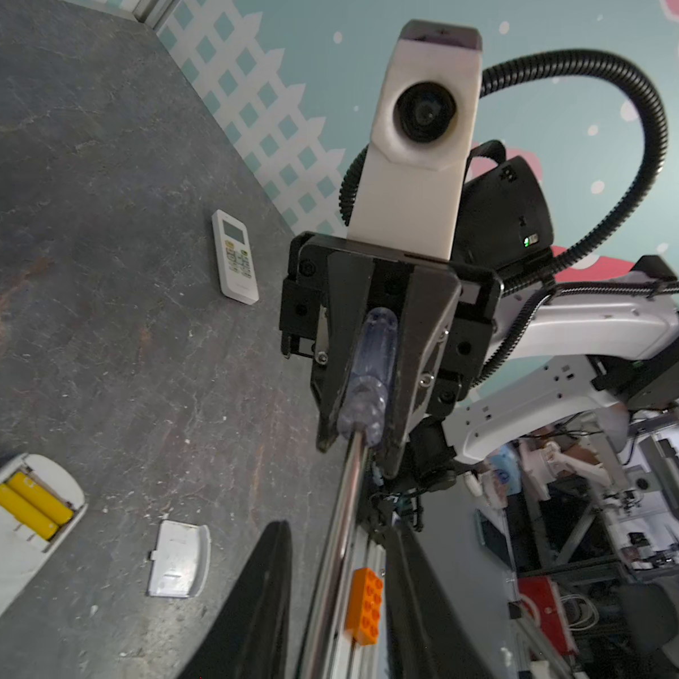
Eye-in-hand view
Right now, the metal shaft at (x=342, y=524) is 8 millimeters from the gripper tips.
